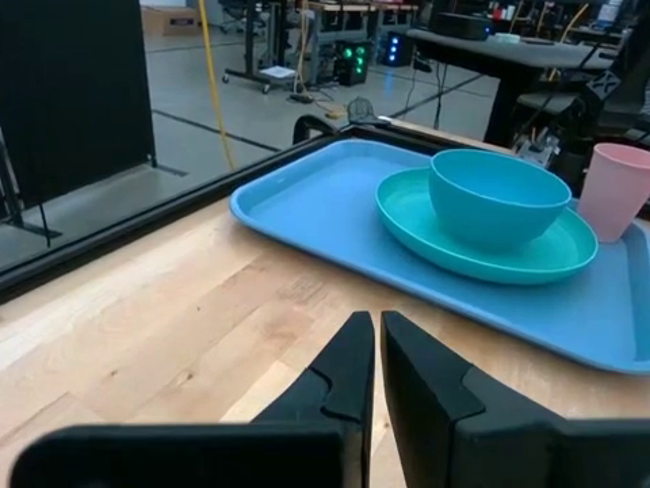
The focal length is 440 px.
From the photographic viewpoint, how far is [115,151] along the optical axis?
233.6 centimetres

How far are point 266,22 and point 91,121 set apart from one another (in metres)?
2.840

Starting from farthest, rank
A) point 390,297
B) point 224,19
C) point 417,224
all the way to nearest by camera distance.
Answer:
point 224,19, point 417,224, point 390,297

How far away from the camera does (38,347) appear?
31.2 cm

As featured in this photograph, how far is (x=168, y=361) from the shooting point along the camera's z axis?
31.4cm

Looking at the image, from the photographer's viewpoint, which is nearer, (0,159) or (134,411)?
(134,411)

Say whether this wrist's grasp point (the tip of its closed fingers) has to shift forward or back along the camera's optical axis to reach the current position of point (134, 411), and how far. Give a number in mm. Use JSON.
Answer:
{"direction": "forward", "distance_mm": 166}

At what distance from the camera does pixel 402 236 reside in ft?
1.455

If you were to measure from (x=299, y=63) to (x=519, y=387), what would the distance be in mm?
4232

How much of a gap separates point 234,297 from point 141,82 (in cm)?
236.6

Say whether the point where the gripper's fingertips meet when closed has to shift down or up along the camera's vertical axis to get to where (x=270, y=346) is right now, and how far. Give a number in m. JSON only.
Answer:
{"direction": "down", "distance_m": 0.058}

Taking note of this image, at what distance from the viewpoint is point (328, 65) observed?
4467mm

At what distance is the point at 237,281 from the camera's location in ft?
1.321

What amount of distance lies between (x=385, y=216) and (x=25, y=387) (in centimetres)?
33.3

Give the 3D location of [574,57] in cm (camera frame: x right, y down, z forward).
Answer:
(64.2, -47.8, 111.1)

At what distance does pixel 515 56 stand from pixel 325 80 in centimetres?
365.2

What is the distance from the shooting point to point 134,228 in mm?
441

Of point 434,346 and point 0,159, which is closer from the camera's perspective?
point 434,346

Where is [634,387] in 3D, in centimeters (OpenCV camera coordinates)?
(24.4, 11.3, 33.7)

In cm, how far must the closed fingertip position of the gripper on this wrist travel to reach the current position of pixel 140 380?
24.3

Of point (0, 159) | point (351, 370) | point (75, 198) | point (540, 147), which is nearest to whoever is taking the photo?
point (351, 370)

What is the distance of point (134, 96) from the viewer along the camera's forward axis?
2356 mm

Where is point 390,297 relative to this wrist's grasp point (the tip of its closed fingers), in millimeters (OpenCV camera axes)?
(49, 29, 294)

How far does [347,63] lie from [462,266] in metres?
4.446

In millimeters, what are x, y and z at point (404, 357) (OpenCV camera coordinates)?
(15, 21, 81)

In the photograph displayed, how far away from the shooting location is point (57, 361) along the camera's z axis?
303 millimetres

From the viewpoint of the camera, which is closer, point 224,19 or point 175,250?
point 175,250
